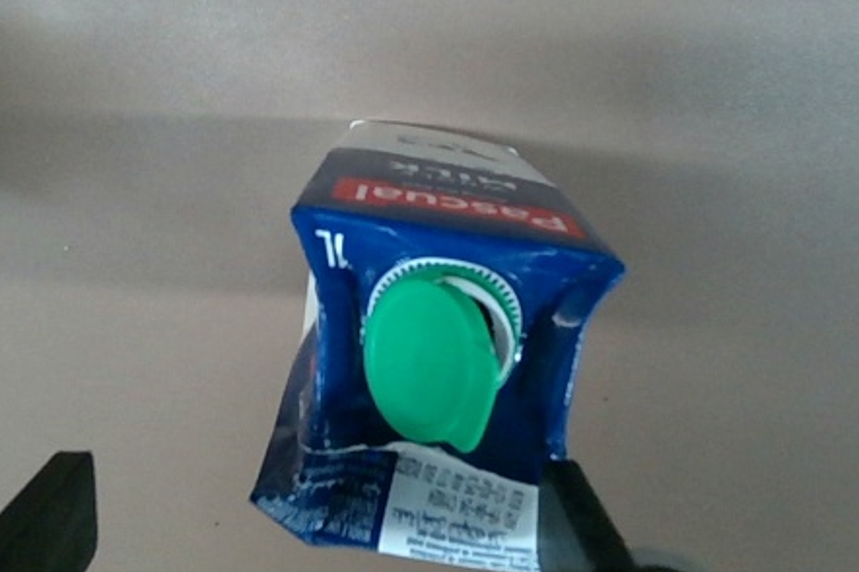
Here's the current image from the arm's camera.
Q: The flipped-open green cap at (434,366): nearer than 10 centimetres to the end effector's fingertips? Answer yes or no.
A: Yes
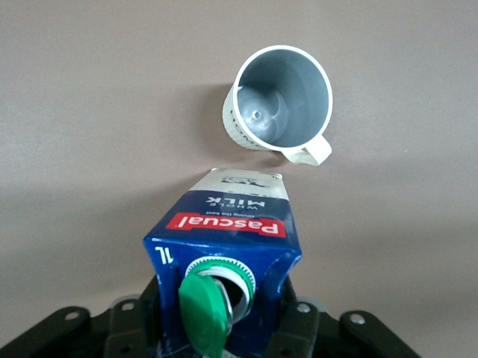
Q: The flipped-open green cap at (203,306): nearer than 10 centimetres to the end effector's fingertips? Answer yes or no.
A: Yes
